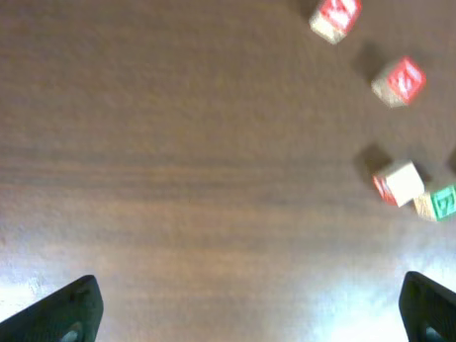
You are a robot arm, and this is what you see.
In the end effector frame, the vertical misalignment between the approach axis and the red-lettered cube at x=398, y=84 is 2.0 cm up.
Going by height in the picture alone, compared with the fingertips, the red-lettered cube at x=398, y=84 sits higher.
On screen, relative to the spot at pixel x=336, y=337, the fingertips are higher.
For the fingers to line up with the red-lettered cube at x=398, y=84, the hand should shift 13.4 cm right.
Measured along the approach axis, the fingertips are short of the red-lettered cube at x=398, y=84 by 23.3 cm.
